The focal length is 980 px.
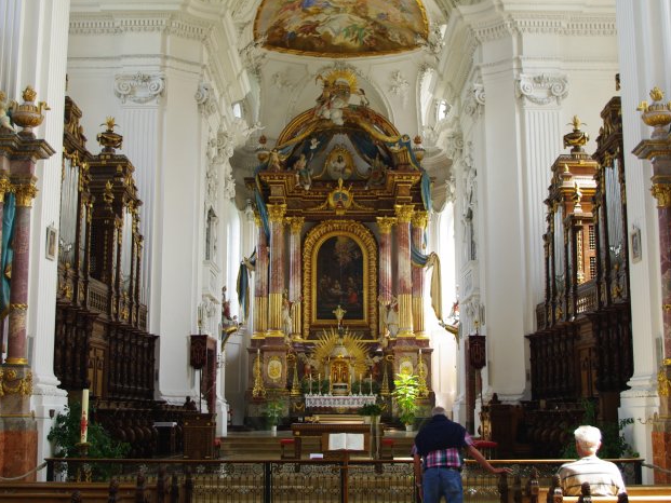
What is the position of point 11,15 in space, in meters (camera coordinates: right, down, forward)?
(-3.74, -2.73, 11.21)

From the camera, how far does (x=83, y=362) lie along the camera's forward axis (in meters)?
13.9

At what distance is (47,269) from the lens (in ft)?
36.7

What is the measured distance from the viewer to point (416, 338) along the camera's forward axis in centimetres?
2822

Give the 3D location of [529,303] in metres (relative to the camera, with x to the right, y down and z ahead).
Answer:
(3.72, 1.00, 18.75)

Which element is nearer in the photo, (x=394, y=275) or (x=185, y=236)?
(x=185, y=236)

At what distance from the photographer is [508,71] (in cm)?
1952

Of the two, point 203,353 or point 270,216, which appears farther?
point 270,216

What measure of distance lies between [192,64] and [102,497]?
14.6m

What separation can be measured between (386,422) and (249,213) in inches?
326

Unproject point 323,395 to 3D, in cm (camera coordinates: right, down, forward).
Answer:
(-33, 396, 2688)

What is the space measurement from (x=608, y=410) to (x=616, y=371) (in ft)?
2.25

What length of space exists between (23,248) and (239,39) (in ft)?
54.3

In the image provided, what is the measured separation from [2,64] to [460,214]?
47.3 feet

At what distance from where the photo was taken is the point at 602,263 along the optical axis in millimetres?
13587

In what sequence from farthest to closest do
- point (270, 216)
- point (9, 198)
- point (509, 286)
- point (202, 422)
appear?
point (270, 216) > point (509, 286) > point (202, 422) > point (9, 198)

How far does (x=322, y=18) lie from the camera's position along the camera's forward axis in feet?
93.5

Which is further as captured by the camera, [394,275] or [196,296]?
[394,275]

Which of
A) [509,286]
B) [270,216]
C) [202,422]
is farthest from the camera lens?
[270,216]

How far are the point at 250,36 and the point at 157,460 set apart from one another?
19005mm

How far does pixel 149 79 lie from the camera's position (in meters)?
19.3

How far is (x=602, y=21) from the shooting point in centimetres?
1944

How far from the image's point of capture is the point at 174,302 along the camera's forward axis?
1908 centimetres
